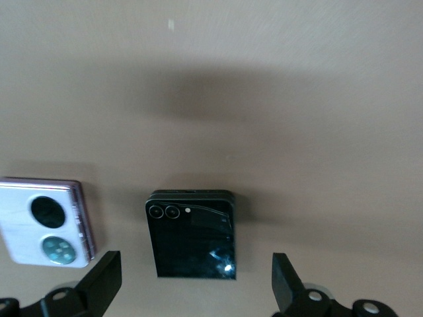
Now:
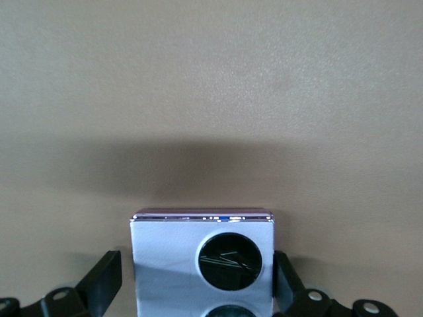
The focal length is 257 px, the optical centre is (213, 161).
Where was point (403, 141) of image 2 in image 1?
[152, 144]
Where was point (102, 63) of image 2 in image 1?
out of view
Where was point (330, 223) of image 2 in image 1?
[118, 190]
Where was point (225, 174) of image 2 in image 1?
[50, 158]
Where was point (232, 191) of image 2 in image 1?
[56, 168]
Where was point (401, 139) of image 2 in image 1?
[150, 142]
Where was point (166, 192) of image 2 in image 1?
[18, 167]
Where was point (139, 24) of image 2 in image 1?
out of view
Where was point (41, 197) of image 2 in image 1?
out of view
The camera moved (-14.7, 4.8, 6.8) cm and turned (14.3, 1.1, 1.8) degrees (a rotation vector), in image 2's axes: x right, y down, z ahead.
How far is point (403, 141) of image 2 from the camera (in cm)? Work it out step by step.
In image 1: (152, 144)
Lens distortion: small
Corrected for the turn = (152, 144) rotated by (-14.3, -1.1, -1.8) degrees = (146, 211)
Parallax in x = 146 − 403 = -257 px
Pixels from centre = 146 − 213 = -67 px
Depth = (focal length × move right − pixels from centre × move ahead) ÷ parallax = (257 × (-14.7) − (-67) × 6.8) ÷ (-257) = (-3777.9 − (-455.6)) ÷ (-257) = -3322.3 ÷ (-257) = 12.9 cm
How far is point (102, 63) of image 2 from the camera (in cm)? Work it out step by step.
In image 1: out of view, so can't triangulate
Estimated depth ≈ 13.1 cm
